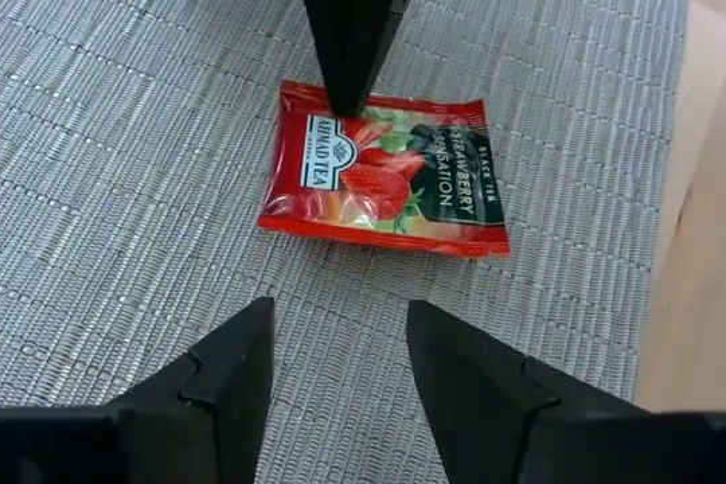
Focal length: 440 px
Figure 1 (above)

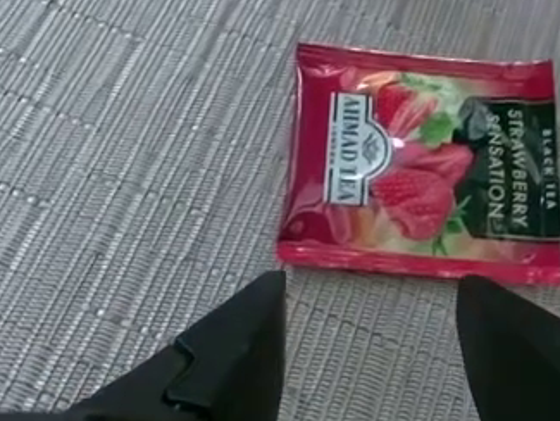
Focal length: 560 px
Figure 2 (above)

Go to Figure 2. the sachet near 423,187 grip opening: 8 centimeters
